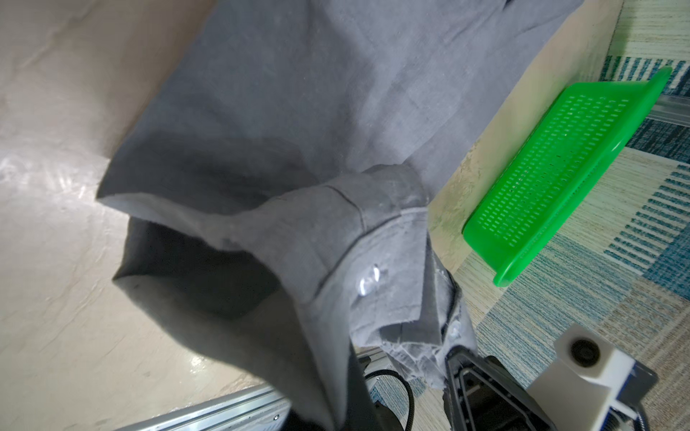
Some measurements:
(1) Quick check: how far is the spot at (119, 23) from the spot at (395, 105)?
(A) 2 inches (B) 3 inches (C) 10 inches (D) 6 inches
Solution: D
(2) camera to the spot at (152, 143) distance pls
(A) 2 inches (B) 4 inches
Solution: B
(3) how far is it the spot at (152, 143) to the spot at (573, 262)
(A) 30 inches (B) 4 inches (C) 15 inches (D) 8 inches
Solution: A
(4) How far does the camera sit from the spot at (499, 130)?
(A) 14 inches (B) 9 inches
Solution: A
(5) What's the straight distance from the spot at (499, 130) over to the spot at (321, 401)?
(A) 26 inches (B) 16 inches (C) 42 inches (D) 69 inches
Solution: B
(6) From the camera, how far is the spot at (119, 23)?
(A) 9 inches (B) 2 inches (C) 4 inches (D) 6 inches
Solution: C
